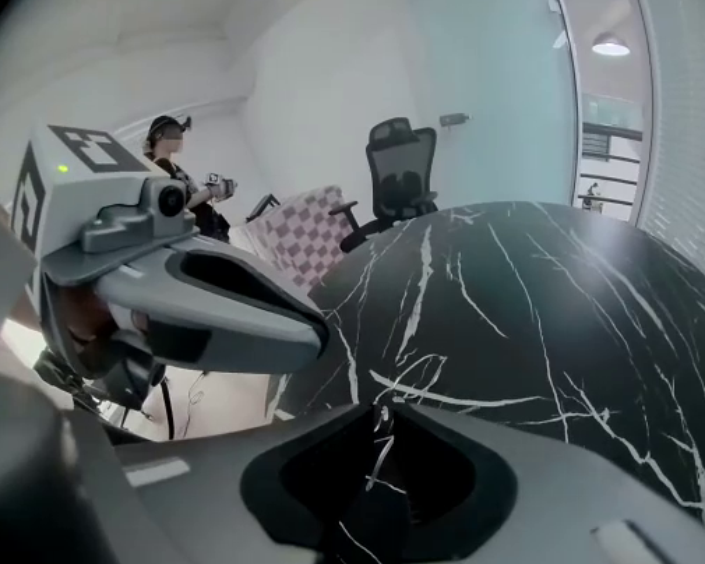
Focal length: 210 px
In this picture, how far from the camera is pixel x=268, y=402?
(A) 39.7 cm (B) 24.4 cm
B
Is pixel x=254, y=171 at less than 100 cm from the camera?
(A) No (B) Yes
A
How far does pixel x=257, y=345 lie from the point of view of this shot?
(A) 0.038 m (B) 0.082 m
B
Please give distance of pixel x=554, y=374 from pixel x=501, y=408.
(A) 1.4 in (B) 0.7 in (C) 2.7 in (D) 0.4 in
C
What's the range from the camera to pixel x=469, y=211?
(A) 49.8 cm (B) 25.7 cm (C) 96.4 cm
A
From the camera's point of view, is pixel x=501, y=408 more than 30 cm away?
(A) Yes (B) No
B
